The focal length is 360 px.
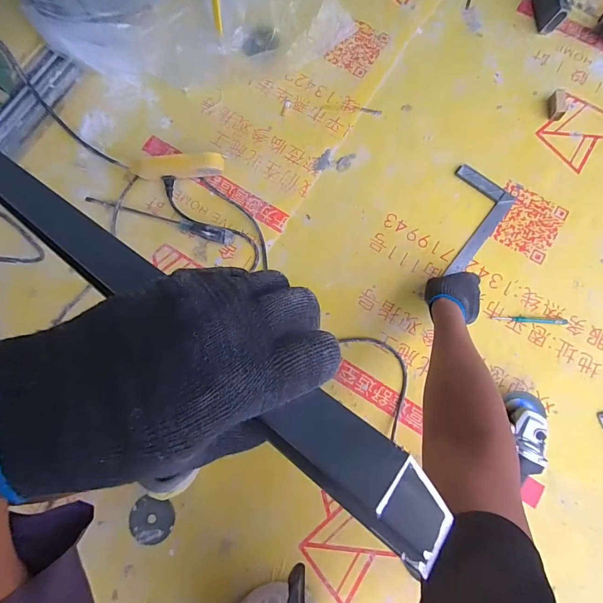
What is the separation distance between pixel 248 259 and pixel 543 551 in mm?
757

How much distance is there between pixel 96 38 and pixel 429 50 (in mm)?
753

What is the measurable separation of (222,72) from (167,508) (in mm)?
906

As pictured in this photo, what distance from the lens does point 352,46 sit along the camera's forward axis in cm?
81.3

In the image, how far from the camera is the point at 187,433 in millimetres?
163

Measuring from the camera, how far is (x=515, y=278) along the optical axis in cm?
69.9

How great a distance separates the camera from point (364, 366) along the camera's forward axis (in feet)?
2.365

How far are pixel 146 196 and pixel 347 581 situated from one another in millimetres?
845

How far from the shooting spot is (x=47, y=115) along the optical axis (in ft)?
2.828

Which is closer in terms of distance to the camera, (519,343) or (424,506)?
(424,506)

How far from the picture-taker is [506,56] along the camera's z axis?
30.15 inches

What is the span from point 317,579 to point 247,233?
659mm

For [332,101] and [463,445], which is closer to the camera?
[463,445]

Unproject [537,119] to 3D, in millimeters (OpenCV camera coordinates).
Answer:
(521, -402, 736)

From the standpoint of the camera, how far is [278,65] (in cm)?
79.8

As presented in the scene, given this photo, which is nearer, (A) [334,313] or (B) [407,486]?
(B) [407,486]

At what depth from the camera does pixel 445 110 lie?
0.765 meters

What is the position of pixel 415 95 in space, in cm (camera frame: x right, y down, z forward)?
(25.9, -46.7, 77.8)

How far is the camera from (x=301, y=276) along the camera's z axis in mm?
764

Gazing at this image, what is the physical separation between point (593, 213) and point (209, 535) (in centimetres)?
98.8

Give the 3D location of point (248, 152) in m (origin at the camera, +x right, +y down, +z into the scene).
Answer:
(-0.113, -0.336, 0.810)

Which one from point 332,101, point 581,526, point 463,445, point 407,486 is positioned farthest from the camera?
point 332,101

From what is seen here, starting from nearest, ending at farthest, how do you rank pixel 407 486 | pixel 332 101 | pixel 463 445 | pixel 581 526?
pixel 407 486 → pixel 463 445 → pixel 581 526 → pixel 332 101
